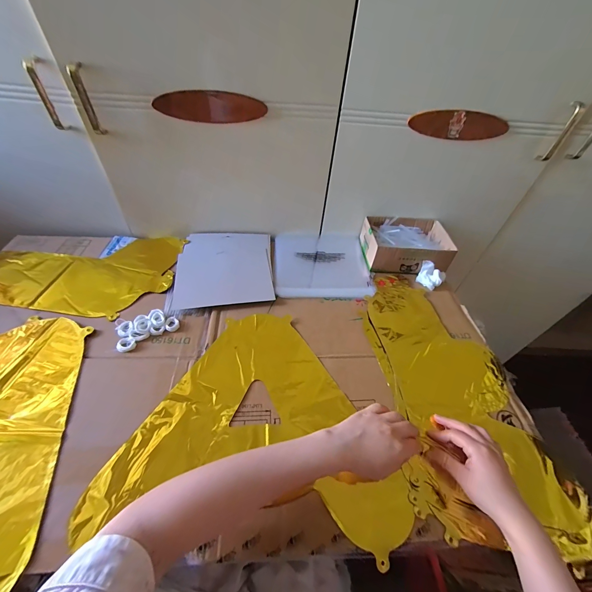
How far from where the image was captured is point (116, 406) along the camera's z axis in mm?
412

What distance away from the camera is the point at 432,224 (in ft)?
2.29

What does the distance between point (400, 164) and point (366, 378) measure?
0.48 m

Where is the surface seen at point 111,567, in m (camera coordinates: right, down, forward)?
(-0.142, 0.209, 0.216)

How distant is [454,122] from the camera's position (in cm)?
53.7

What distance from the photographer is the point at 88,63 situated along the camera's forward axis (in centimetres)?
46.1

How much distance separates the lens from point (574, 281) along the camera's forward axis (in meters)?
1.03

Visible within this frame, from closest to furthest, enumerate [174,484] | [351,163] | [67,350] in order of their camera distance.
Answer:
[174,484], [67,350], [351,163]

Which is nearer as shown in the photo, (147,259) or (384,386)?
(384,386)

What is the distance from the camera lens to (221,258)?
2.063 feet

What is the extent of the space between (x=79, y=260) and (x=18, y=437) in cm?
36.1

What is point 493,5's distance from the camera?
1.702ft

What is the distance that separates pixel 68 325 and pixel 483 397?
0.71 m

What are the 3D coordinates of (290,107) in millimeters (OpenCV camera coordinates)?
(-11, -353, 528)

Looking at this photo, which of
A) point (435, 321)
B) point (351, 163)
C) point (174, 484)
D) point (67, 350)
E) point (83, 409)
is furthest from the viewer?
point (351, 163)

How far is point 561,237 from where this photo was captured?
1.06 metres

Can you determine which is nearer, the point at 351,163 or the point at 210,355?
the point at 210,355

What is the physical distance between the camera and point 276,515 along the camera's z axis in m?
0.34

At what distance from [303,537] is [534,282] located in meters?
1.33

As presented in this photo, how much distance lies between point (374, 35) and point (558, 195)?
0.94m

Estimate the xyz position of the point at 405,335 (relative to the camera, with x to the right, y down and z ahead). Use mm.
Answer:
(206, 74, 527)

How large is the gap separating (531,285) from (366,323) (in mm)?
1060

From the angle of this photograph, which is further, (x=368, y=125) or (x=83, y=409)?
(x=368, y=125)
